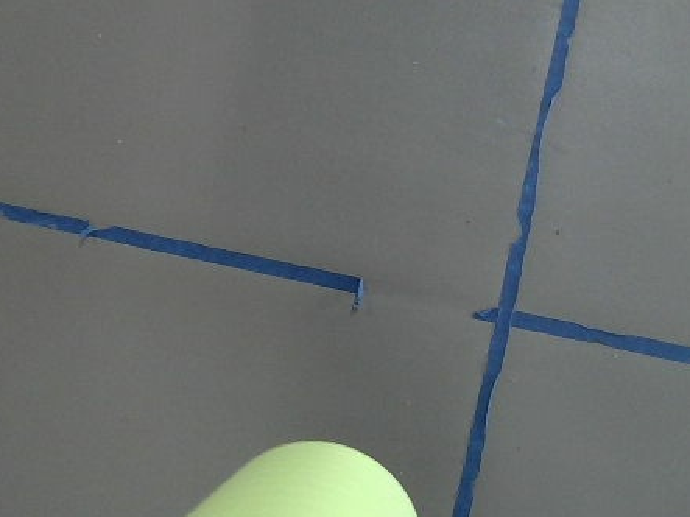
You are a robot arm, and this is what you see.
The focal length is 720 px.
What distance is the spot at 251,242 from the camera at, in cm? 46.0
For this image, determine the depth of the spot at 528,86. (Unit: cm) 44.7
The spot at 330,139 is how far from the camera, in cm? 45.9
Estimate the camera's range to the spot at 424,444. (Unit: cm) 43.9
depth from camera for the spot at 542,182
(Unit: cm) 44.2
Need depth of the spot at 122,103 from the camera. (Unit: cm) 47.6
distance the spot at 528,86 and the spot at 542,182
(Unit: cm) 6.1
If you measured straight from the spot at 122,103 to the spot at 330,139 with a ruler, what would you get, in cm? 14.0
